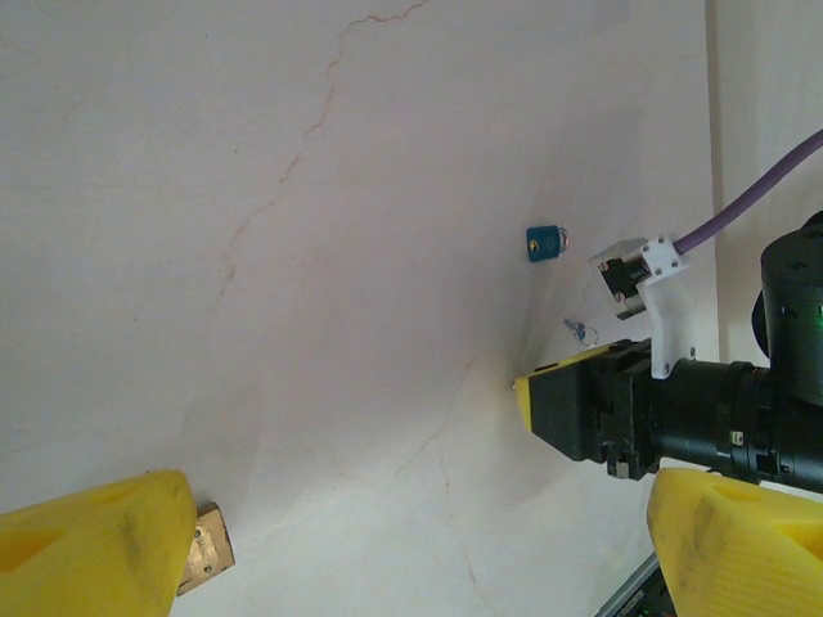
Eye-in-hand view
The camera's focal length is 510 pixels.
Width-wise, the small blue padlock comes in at 2.3 cm.
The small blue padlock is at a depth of 36.0 cm.
